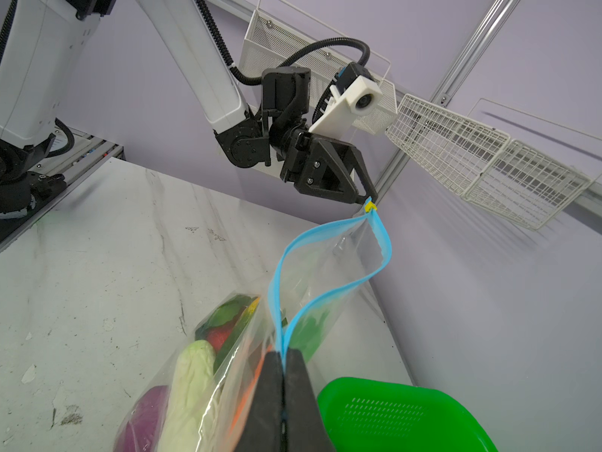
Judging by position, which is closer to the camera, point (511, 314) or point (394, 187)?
point (511, 314)

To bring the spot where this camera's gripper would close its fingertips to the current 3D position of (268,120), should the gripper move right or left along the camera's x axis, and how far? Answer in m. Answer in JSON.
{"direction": "left", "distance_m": 0.039}

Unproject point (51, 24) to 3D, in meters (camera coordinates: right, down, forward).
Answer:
(-0.268, -0.202, 0.243)

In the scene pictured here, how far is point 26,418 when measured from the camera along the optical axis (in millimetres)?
239

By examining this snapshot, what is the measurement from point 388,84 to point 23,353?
747 mm

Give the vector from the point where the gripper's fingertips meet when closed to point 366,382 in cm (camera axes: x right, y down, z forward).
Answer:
(9.2, 14.2, 24.6)

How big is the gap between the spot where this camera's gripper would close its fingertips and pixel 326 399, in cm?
25.6

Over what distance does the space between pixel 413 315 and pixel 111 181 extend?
28.54 inches

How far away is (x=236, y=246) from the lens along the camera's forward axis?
0.562 m

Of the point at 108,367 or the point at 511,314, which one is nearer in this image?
the point at 108,367

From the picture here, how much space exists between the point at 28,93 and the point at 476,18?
836mm

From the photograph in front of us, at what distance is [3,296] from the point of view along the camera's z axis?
0.297m

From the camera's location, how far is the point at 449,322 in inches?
20.08

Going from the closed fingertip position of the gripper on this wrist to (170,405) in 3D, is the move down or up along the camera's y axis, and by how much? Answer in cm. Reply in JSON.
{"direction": "down", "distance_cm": 12.9}

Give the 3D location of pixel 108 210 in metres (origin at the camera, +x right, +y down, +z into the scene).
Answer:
(-0.384, -0.029, 0.470)

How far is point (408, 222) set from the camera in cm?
67.7

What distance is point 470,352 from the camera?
463 millimetres

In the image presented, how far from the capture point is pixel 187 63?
0.295 metres

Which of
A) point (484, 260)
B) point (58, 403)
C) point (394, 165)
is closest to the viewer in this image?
point (58, 403)

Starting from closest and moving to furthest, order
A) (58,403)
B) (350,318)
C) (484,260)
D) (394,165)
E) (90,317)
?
(58,403), (90,317), (484,260), (350,318), (394,165)

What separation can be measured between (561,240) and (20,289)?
2.488 feet

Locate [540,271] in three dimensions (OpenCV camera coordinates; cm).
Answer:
(35.1, 6.3, 40.8)

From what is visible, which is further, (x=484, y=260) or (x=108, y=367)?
(x=484, y=260)

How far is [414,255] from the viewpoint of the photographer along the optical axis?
0.628 m

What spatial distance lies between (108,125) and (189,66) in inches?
19.12

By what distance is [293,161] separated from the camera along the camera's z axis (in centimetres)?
31.6

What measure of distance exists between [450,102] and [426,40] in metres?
0.150
